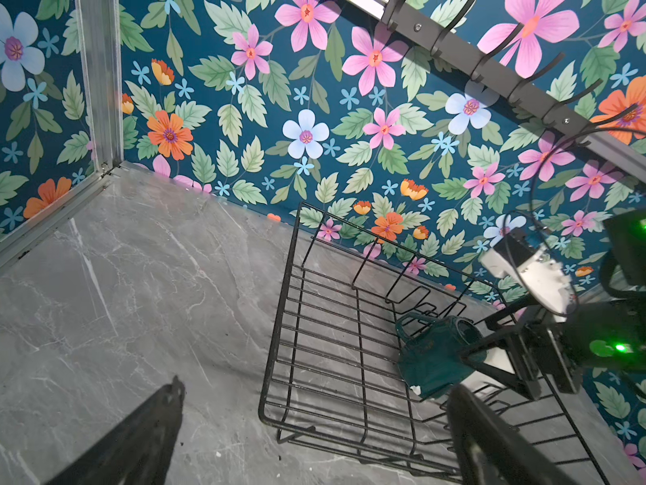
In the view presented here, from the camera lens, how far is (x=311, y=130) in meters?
0.52

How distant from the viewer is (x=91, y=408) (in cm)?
26.7

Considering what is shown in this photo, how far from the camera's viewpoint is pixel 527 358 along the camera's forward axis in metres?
0.27

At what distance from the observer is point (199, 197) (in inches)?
21.48

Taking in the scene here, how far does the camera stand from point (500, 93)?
0.44 metres

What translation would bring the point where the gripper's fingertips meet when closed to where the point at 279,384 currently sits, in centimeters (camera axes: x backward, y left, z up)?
(-27.1, 5.6, -12.9)

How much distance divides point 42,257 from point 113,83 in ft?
1.00

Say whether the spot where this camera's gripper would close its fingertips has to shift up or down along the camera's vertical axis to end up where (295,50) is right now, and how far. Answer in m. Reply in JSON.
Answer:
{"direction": "up", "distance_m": 0.346}

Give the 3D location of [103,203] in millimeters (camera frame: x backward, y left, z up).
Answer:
(-439, 365, 61)

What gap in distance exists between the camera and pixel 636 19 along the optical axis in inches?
16.12

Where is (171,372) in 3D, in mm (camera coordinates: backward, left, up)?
(-320, 183, -146)

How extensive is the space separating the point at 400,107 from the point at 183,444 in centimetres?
55.7

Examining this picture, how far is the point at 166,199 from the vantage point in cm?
50.6

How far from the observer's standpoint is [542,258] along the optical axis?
29.3 centimetres

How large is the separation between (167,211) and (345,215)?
0.36m

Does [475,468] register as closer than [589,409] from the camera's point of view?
Yes

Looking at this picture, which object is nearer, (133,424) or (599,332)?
(133,424)

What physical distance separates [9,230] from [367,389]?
586mm

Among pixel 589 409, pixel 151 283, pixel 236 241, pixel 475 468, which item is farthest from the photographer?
pixel 589 409

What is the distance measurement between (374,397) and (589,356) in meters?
0.26

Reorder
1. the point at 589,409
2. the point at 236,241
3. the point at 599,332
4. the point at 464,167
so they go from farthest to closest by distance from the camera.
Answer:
the point at 589,409 → the point at 464,167 → the point at 236,241 → the point at 599,332

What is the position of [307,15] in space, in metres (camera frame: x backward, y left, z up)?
(-0.418, 0.025, 0.326)

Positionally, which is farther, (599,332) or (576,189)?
(576,189)

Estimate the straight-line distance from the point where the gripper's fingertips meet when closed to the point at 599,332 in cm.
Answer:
29.9

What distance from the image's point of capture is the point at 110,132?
0.51 m

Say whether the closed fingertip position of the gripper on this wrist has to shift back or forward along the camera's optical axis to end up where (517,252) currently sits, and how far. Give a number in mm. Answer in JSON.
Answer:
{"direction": "forward", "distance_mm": 205}

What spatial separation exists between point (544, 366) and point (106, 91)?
72.4 centimetres
